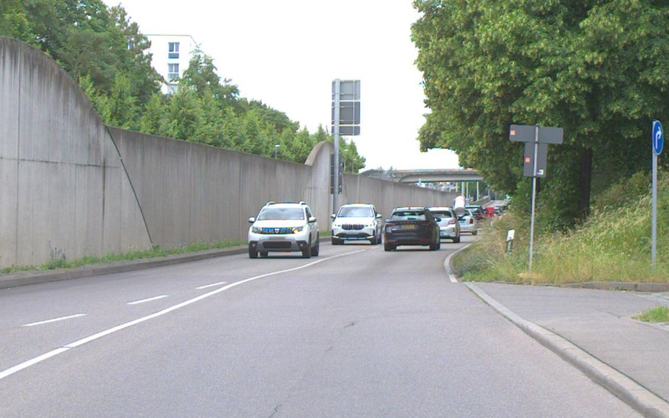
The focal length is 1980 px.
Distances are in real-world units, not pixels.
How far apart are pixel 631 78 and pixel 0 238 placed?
529 inches

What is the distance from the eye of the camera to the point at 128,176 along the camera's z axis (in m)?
49.2

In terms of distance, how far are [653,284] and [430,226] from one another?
104 feet

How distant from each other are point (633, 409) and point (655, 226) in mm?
25224

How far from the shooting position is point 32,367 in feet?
57.5

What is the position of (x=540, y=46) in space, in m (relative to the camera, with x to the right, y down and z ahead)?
(4.31, -3.38, 41.68)

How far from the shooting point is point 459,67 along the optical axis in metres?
44.4

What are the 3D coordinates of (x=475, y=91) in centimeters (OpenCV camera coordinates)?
(312, -257, 4390)

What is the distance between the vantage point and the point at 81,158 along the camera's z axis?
146ft

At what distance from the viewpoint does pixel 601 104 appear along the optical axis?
136 feet

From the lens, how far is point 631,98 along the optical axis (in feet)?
137

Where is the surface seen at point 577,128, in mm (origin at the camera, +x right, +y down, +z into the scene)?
(4572, -1496, 37420)

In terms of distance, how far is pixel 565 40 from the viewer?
41.8 m

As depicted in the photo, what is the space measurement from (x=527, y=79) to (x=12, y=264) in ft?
37.5

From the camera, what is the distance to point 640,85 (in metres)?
41.7

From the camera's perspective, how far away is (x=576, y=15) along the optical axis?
42.4 metres
